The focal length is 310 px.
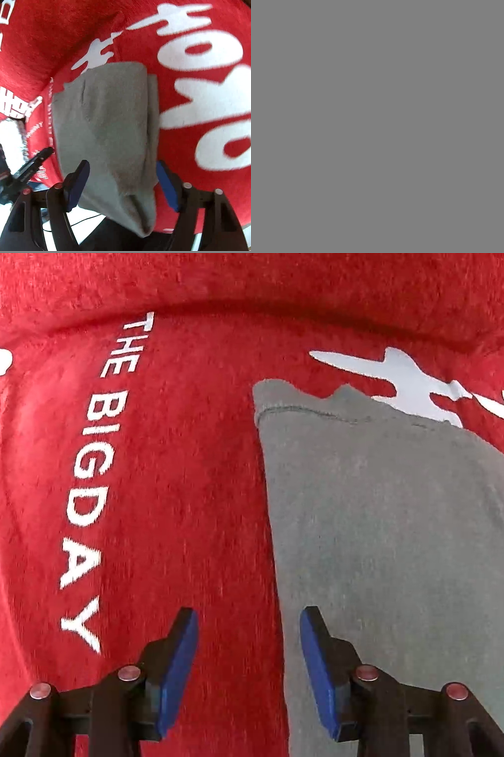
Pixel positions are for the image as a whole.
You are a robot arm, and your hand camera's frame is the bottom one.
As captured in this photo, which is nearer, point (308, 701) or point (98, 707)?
point (98, 707)

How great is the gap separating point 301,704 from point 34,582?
0.621 feet

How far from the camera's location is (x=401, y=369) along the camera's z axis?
0.257 m

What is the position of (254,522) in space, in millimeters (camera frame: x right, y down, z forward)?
(1, 11, 192)

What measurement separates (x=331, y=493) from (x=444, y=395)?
0.706 feet

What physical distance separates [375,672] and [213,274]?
0.269m

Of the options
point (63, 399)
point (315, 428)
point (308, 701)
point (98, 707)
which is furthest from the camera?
point (63, 399)

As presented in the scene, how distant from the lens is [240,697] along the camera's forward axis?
6.26 inches

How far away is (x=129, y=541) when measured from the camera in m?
0.183

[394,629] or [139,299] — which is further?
[139,299]

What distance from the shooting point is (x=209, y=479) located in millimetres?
201

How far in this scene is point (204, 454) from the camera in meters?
0.208

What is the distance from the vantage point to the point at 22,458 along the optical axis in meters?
0.208

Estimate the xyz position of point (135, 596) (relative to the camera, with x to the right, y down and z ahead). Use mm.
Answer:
(-72, 55, 172)

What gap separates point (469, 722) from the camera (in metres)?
0.046

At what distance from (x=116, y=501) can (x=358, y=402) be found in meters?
0.176

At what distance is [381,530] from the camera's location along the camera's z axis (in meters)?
0.145
